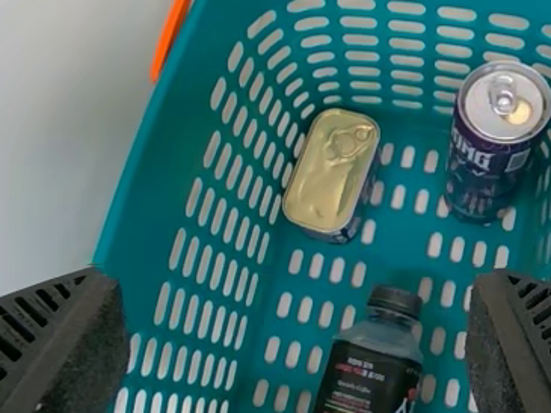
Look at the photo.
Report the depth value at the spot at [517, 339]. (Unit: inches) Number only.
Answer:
3.6
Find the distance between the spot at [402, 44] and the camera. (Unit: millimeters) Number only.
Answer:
430
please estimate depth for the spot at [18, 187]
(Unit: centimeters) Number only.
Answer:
40.7
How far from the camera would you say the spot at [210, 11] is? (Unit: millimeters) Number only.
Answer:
362
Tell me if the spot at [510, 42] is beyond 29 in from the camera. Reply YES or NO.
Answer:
NO
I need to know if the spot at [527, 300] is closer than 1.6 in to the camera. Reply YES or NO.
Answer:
NO
